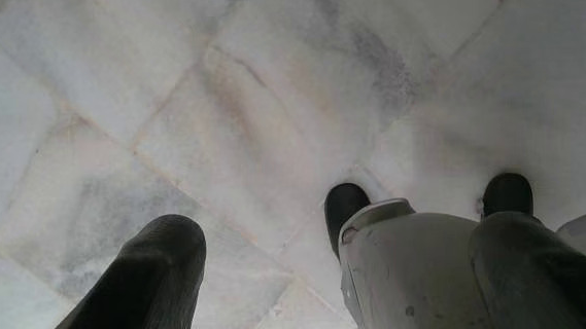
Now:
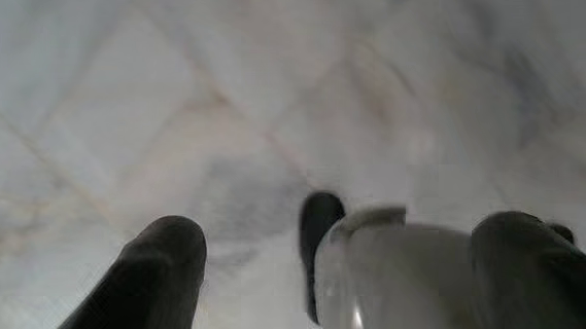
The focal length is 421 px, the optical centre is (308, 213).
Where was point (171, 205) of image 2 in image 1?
[52, 229]
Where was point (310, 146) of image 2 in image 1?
[174, 154]
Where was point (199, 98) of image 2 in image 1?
[62, 122]
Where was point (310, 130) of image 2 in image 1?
[171, 138]
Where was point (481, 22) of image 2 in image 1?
[323, 5]
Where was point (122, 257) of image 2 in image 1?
on the gripper
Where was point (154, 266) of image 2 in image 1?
on the gripper
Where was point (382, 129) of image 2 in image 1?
[241, 126]
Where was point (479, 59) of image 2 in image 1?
[327, 42]
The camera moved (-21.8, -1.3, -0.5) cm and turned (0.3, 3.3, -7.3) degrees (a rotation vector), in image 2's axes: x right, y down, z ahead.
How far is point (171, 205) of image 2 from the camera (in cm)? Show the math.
Same point in image 1: (52, 229)
Lens distortion: small
Without the rotation = (52, 229) rotated by (-0.3, -3.3, 7.3) degrees = (17, 196)
Shift in x = 17 - 171 = -154 px
Pixels from centre = 17 - 308 = -291 px
Depth = (focal length * move right - pixels from centre * move ahead) / shift = (421 * (-21.8) - (-291) * (-0.5)) / (-154) = (-9177.8 - 145.5) / (-154) = -9323.3 / (-154) = 60.5 cm
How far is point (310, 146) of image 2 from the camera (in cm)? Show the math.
Same point in image 1: (174, 154)
Lens distortion: small
Without the rotation = (174, 154) rotated by (-0.3, -3.3, 7.3) degrees = (156, 137)
Shift in x = 156 - 310 = -154 px
Pixels from centre = 156 - 308 = -152 px
Depth = (focal length * move right - pixels from centre * move ahead) / shift = (421 * (-21.8) - (-152) * (-0.5)) / (-154) = (-9177.8 - 76) / (-154) = -9253.8 / (-154) = 60.1 cm
